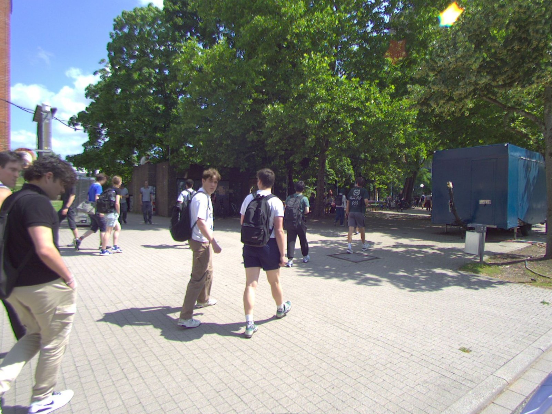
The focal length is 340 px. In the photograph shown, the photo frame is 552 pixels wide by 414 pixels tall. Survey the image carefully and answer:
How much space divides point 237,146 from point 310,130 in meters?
5.01

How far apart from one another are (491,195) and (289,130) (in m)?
7.37

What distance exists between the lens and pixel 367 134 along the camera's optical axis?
1287 cm

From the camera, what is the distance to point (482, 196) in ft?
36.2

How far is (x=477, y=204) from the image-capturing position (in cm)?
1114

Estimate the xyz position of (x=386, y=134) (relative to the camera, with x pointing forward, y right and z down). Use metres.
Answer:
(12.76, 4.18, -2.64)

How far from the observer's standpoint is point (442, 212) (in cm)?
1210

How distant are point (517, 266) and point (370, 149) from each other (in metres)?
6.64

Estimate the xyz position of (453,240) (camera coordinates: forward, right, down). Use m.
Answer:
(10.64, 5.62, 1.03)

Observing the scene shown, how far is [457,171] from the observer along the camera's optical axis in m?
11.7

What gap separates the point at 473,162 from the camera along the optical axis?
1124cm

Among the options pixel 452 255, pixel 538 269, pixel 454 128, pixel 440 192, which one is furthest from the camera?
pixel 454 128

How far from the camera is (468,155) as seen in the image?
1134 cm

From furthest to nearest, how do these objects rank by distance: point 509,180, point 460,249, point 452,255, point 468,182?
point 468,182 > point 509,180 > point 460,249 > point 452,255

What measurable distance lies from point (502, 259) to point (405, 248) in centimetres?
221

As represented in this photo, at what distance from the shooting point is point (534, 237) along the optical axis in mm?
11543

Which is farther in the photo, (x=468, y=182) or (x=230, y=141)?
(x=230, y=141)

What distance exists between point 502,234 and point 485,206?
216 centimetres

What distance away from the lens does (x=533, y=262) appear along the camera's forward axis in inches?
286

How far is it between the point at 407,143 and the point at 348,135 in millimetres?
2456

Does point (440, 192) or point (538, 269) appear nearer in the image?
point (538, 269)

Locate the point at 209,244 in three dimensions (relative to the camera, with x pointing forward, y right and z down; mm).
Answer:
(4328, -826, 457)

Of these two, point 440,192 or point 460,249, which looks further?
point 440,192
